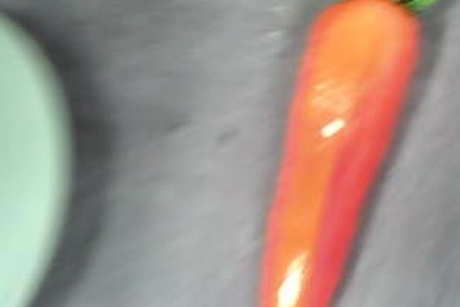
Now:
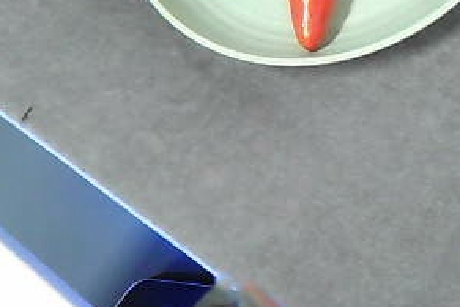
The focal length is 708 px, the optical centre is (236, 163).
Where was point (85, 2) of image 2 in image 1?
out of view
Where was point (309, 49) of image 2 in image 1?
out of view
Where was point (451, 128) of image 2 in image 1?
out of view
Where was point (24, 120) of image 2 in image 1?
out of view
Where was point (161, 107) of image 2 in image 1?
out of view
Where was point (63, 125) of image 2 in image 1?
out of view
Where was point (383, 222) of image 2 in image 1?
out of view
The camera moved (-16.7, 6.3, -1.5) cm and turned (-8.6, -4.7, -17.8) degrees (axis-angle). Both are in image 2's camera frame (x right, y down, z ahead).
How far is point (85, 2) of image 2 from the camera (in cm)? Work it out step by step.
Same point in image 1: out of view, so can't triangulate
Depth by eye ≈ 38.7 cm
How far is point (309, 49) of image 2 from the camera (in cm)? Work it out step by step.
Same point in image 1: out of view, so can't triangulate
Depth by eye ≈ 32.9 cm
